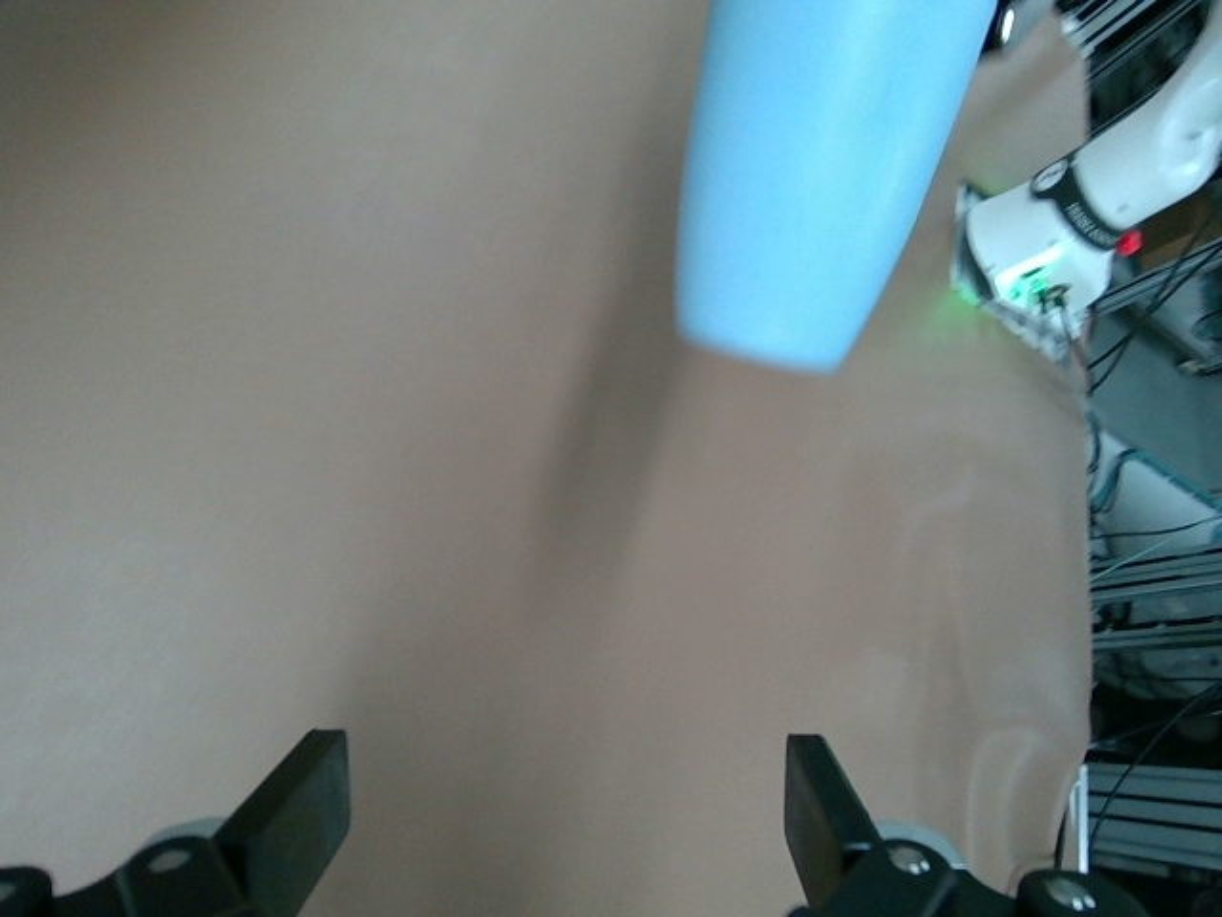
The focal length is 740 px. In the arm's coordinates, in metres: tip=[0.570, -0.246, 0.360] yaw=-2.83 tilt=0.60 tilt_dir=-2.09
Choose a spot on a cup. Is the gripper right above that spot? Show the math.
Cup: pixel (820, 170)
Going straight down, the gripper lands at: (350, 716)
Error right in the picture ≈ 0.036 m
Error up in the picture ≈ 0.122 m
Picture right, in the arm's axes = (cos(yaw), sin(yaw)) = (cos(-2.83), sin(-2.83)) = (-0.952, -0.307)
Picture up, in the arm's axes = (-sin(yaw), cos(yaw)) = (0.307, -0.952)
Move = error right × picture right + error up × picture up = 0.036 × (-0.952, -0.307) + 0.122 × (0.307, -0.952) = (0.003, -0.127) m
Target = tip + move = (0.570, -0.246) + (0.003, -0.127) = (0.573, -0.373) m
Distance to move = √(0.003² + (-0.127)²) = 0.127 m
Lined up (within 0.02 m)? 0.127 ≥ 0.02, so no
